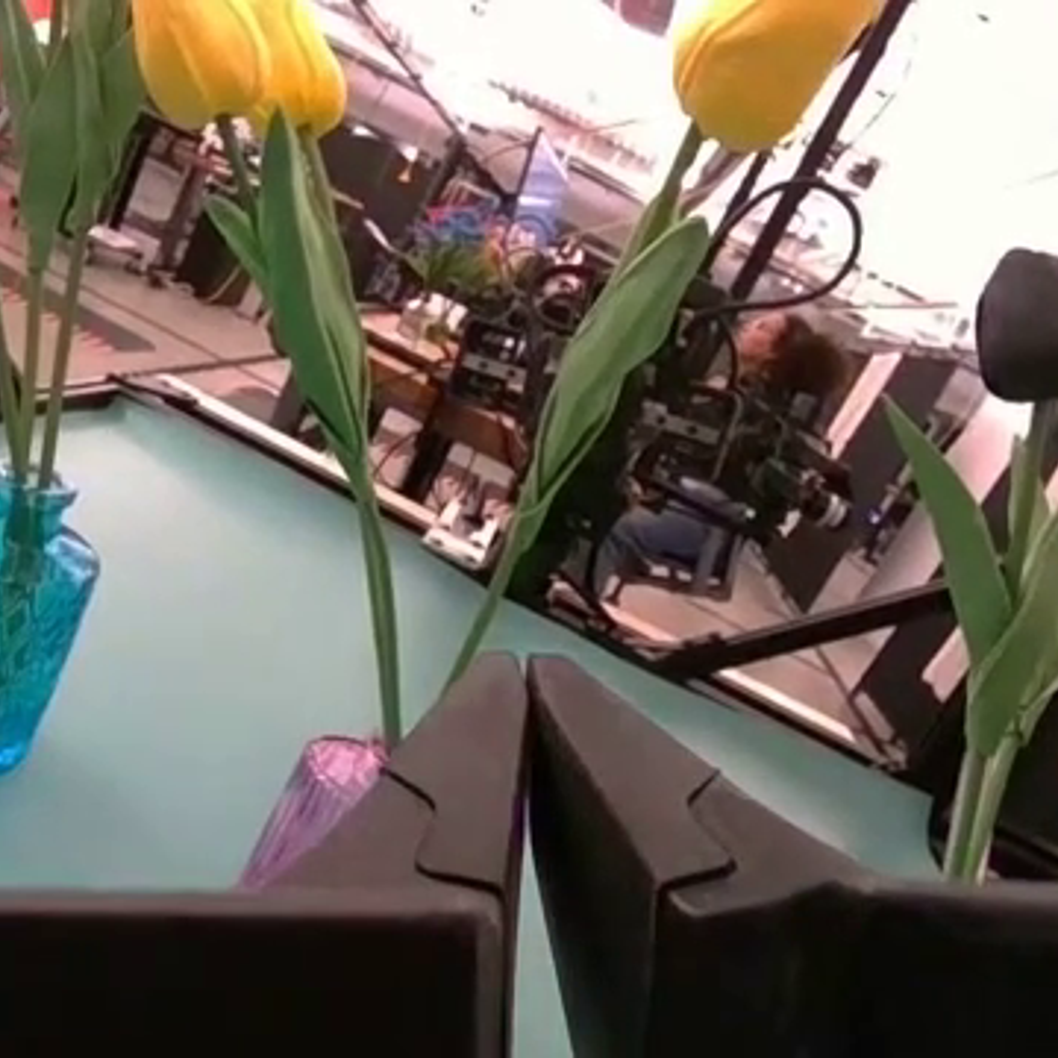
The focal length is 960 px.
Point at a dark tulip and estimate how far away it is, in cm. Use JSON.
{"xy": [1041, 324], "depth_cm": 27.7}
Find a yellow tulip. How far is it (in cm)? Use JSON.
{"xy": [186, 83], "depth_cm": 25.0}
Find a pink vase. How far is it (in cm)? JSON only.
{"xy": [336, 768], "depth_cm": 33.0}
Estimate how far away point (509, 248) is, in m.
2.21
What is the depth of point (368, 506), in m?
0.31
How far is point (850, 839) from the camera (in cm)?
64.9
